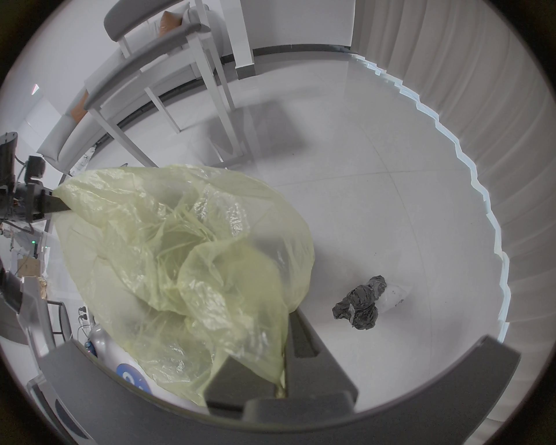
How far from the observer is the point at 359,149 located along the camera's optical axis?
503mm

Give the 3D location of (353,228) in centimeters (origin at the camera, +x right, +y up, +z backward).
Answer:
(21.8, -1.8, -40.7)

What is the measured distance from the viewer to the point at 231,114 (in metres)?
0.662

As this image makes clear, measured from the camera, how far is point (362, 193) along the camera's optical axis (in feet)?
1.440

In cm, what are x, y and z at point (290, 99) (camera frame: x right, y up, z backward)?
(7.0, 64.9, -65.9)

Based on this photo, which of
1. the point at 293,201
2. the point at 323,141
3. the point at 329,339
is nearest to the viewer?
the point at 329,339

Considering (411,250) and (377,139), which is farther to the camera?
(377,139)

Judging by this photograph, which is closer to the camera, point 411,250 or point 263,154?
point 411,250

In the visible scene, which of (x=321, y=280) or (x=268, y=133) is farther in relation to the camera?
(x=268, y=133)

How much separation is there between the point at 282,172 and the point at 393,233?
404mm

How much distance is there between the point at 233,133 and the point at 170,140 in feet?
1.676

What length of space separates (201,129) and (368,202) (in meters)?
0.820

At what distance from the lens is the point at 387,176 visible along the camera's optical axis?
45.3 cm

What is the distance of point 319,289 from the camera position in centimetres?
36.5

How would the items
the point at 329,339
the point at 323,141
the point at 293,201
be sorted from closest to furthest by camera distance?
the point at 329,339 → the point at 293,201 → the point at 323,141

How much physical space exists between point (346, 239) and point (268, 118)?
2.014 feet

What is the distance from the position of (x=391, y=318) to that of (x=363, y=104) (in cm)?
96.9

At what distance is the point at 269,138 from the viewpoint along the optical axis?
1.831 feet

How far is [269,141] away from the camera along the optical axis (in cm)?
55.1

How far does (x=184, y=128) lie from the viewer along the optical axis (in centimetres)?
68.2

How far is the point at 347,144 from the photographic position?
20.28 inches

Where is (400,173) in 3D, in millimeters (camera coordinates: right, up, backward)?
(459, 183, -453)

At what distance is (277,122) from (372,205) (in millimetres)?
520
